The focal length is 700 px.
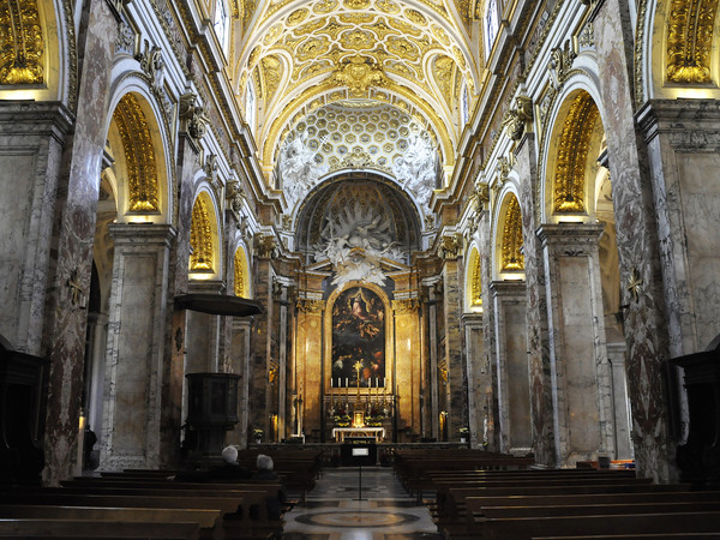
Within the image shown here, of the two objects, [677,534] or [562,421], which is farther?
[562,421]

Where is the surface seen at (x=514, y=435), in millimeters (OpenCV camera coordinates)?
(3506, 3752, 15820)

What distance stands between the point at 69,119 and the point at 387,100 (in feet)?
66.5

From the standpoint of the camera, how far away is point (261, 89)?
24594 millimetres

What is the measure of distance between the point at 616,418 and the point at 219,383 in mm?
12606

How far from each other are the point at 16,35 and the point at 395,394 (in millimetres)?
23437

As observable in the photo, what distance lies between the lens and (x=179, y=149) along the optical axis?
1361 cm

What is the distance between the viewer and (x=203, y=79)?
626 inches

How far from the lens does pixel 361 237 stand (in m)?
31.4

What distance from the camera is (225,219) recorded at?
18.0 meters

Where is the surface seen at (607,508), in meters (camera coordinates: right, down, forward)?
(1.79, 1.72, 5.04)

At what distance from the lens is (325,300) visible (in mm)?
31047

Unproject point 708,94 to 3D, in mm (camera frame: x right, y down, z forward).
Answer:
(4290, -2163, 8562)

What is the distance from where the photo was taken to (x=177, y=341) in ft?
42.0

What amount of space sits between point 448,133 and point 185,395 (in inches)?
613

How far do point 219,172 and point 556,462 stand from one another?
10599 mm

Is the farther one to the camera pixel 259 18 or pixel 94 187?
pixel 259 18

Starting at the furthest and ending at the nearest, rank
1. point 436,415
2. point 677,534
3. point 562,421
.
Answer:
point 436,415 > point 562,421 > point 677,534

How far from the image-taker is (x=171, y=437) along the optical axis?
12.2 metres

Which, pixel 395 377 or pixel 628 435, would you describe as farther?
pixel 395 377

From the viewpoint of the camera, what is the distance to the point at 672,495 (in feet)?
18.9

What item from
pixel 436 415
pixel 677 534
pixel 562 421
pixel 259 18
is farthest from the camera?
pixel 436 415

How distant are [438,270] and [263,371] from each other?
8685 mm
